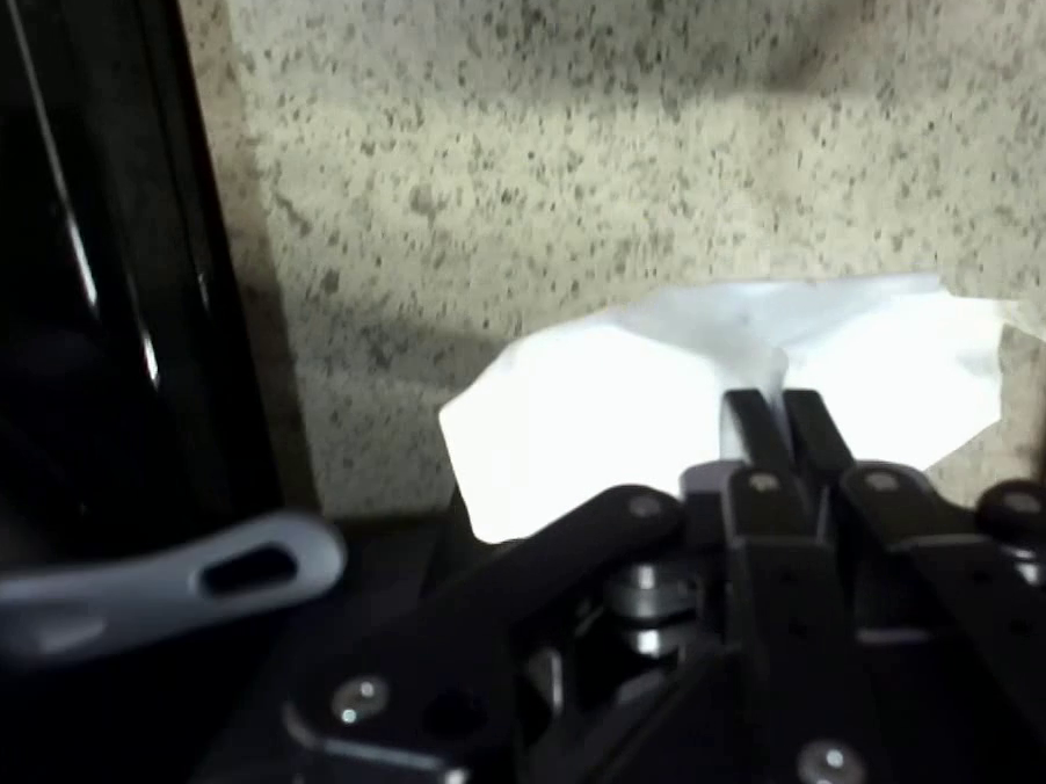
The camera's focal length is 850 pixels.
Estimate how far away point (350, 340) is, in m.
0.383
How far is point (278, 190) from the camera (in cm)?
35.9
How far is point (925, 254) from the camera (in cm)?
34.3
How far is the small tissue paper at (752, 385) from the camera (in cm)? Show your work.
Physical size ~ 13.2 cm
Endpoints: (443, 438), (1002, 343)
Size in pixels = sqrt((1002 - 443)**2 + (438 - 343)**2) = 567 px
Distance from the camera = focal length * physical size / size in pixels = 850 * 13.2 / 567 = 19.8 cm
